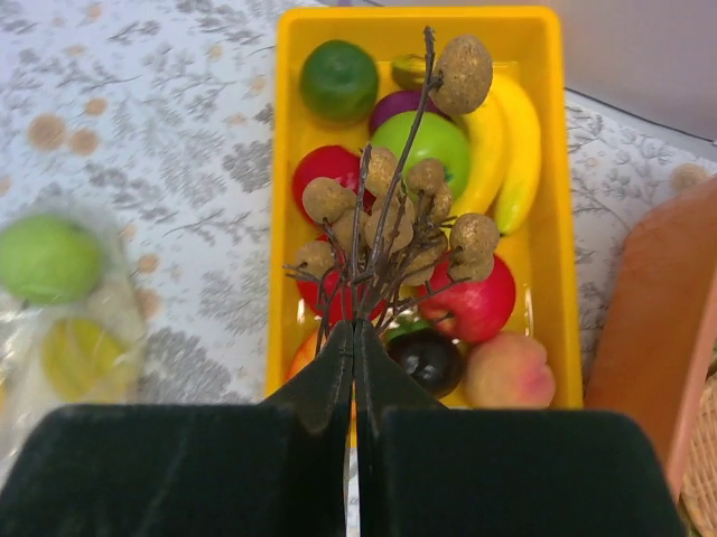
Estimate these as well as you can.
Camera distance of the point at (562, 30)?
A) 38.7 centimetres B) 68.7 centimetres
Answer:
A
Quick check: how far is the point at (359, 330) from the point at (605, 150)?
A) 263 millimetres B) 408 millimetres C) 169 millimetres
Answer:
B
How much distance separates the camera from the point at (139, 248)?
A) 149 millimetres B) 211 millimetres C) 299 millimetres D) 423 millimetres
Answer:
D
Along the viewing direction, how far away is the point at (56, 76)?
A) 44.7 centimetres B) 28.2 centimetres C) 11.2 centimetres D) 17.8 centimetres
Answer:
A
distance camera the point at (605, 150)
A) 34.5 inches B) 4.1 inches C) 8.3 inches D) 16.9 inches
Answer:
D
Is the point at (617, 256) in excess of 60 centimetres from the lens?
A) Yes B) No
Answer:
B
